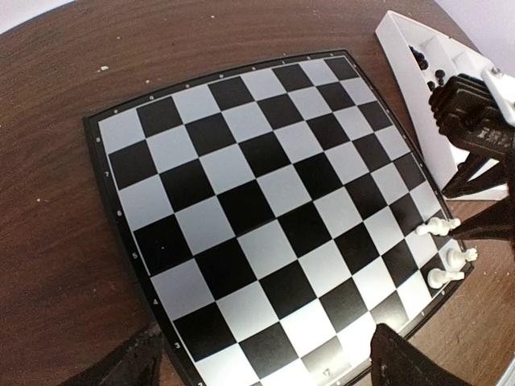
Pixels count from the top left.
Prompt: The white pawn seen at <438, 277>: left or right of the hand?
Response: right

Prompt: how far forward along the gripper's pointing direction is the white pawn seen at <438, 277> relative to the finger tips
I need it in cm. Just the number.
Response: 8.7

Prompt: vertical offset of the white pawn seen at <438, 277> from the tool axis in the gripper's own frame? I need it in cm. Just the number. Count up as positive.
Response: -5.3

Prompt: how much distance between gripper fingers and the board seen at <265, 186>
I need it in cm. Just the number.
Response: 12.1

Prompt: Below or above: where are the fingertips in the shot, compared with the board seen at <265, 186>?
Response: below

